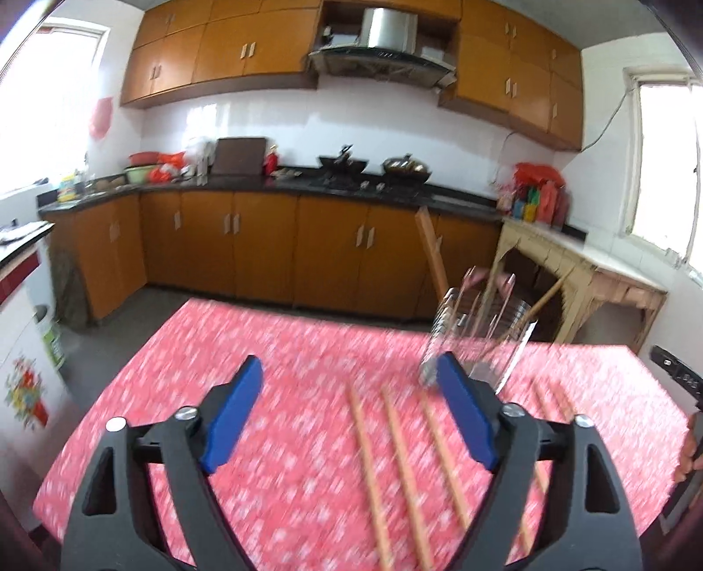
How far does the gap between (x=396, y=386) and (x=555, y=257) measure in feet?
3.120

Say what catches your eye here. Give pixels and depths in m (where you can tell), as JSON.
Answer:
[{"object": "white appliance", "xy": [27, 334]}, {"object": "dark counter", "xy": [308, 185], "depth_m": 1.442}, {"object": "red floral tablecloth", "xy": [264, 352], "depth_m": 0.397}, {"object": "wire utensil holder", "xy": [479, 338]}]

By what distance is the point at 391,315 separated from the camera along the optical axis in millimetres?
1667

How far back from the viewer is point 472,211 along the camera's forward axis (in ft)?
4.841

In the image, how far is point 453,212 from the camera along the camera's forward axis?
54.09 inches

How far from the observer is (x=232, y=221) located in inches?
55.56

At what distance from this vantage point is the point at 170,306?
145.2 centimetres

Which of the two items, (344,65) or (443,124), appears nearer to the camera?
(344,65)

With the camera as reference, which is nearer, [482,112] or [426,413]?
[426,413]

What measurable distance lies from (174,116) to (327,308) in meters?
2.064

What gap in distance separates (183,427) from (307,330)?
40.6cm

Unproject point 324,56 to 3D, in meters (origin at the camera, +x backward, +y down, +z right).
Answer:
(-1.144, -1.326, -0.153)

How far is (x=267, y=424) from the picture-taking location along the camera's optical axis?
28.0 centimetres

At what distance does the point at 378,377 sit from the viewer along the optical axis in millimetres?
382

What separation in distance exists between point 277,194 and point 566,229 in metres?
2.034

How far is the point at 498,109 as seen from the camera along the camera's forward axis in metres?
1.264

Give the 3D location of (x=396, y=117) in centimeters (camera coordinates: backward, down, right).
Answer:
(-164.8, -119.2, 32.4)

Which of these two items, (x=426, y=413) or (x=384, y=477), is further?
(x=426, y=413)
